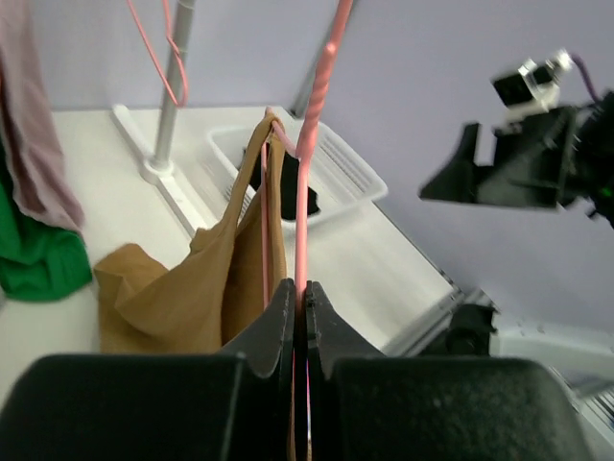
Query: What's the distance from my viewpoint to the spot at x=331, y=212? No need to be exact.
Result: ~28 inches
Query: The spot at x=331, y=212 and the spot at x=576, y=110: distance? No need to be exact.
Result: ~17 inches
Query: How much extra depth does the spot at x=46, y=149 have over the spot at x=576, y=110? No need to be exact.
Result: ~8 inches
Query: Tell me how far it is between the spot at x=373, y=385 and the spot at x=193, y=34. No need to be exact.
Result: ~35 inches
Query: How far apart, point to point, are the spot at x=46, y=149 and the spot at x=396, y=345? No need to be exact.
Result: ~26 inches
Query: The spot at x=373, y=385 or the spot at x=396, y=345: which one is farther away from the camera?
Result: the spot at x=396, y=345
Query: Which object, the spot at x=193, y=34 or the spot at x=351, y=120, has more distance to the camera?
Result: the spot at x=351, y=120
